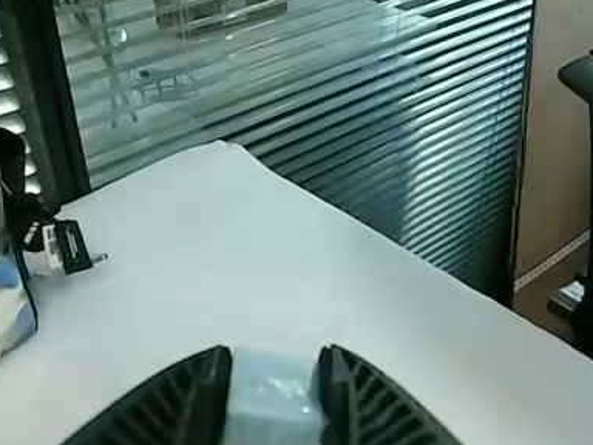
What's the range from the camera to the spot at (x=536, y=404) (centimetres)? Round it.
47 centimetres
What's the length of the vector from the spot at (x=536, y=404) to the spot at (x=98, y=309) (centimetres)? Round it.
32 centimetres
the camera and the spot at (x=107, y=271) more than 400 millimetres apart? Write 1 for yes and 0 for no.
1
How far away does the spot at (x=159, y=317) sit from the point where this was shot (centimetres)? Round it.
53 centimetres
